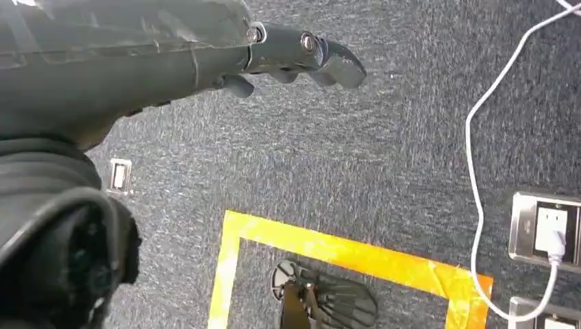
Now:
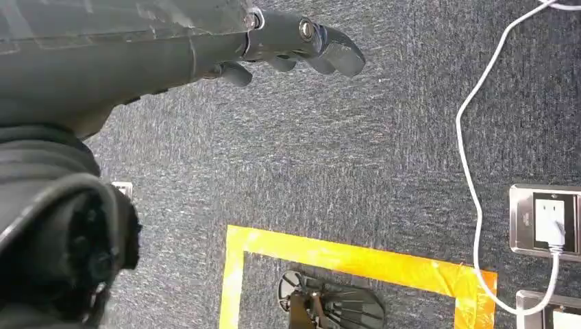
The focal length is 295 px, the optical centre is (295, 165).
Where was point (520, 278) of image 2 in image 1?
[515, 285]
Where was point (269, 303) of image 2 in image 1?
[262, 291]
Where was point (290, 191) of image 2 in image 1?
[292, 181]
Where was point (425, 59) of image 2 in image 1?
[440, 58]
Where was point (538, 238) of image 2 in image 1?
[537, 246]
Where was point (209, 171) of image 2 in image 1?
[210, 154]
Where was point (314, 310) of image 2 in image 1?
[307, 301]
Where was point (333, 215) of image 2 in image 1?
[333, 208]
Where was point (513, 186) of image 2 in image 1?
[517, 193]
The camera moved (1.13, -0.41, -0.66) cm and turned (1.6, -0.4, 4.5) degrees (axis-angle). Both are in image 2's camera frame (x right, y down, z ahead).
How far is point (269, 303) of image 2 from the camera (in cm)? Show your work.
In image 1: (262, 291)
Lens distortion: small
Without the rotation = (262, 291) rotated by (-1.6, 0.4, -4.5) degrees = (274, 303)
Shift in x = 274 - 269 = 5 px, too small to triangulate
Depth by eye ≈ 69.9 cm
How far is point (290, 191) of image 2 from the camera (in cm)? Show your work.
In image 1: (292, 181)
Lens distortion: small
Without the rotation = (292, 181) rotated by (-1.6, 0.4, -4.5) degrees = (296, 189)
Shift in x = 296 - 290 = 6 px, too small to triangulate
Depth by eye ≈ 68.9 cm
